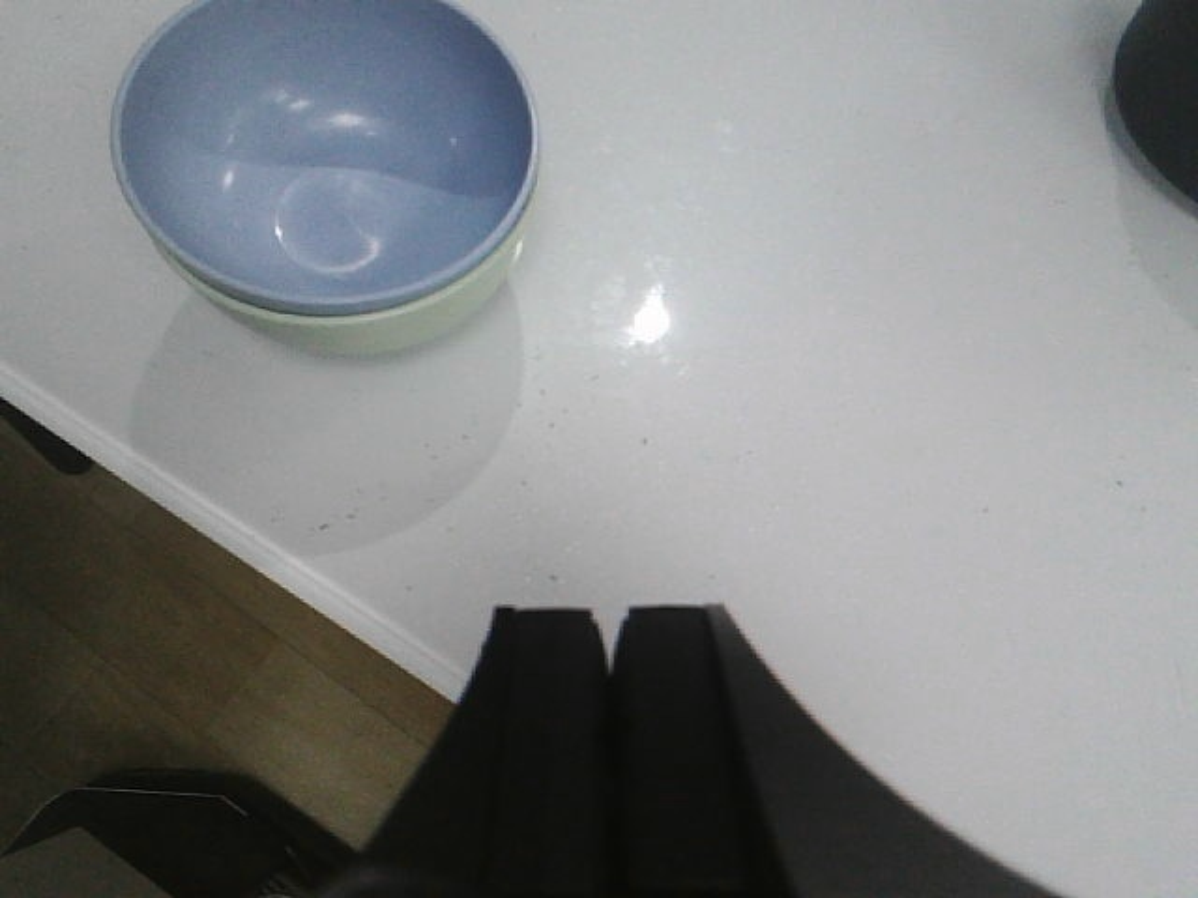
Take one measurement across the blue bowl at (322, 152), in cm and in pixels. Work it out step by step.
Physical size ≈ 13.1 cm
Edges: (116, 176), (536, 176)
Size in the image = 536 − 116 = 420 px
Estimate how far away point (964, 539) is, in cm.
32.6
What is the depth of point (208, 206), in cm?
33.3
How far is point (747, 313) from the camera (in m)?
0.366
